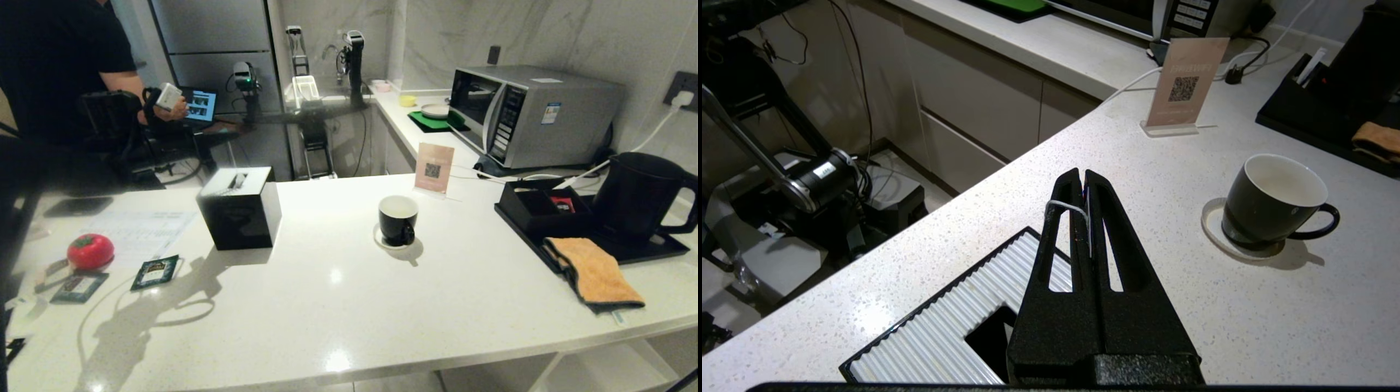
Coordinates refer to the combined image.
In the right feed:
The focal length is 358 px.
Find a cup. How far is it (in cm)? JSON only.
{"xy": [1272, 202], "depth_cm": 37.9}
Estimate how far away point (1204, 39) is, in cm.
52.2
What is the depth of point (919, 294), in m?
0.36
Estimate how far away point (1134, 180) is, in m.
0.52
